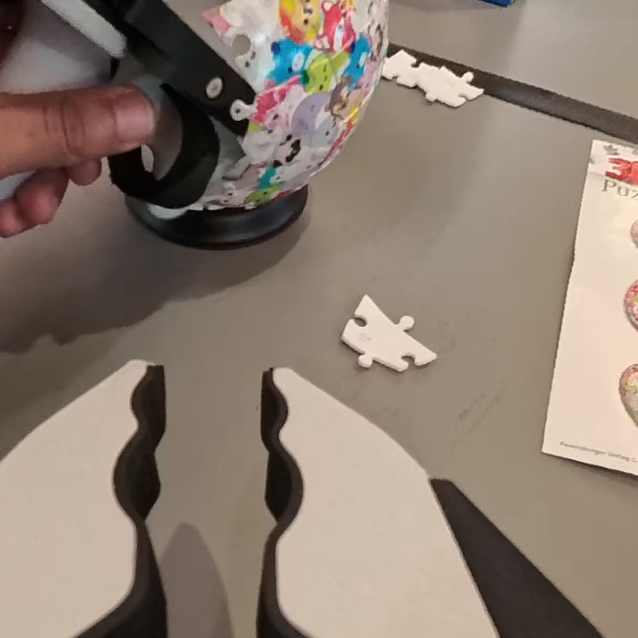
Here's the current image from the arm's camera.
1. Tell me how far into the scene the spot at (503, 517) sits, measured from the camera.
Maybe 0.204 m.
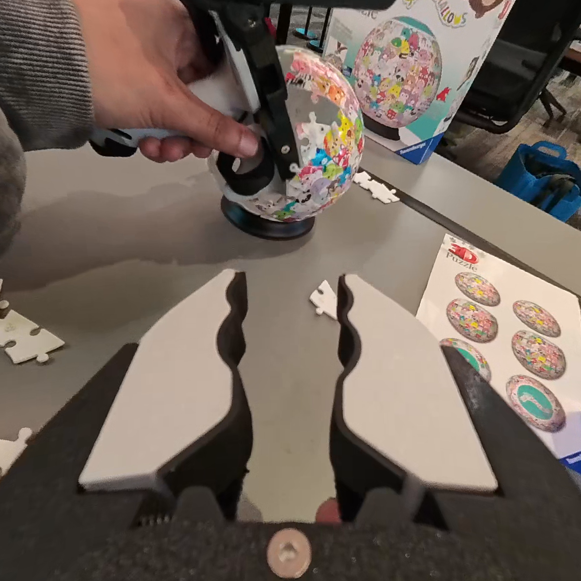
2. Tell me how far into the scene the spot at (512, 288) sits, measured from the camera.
Maybe 0.357 m.
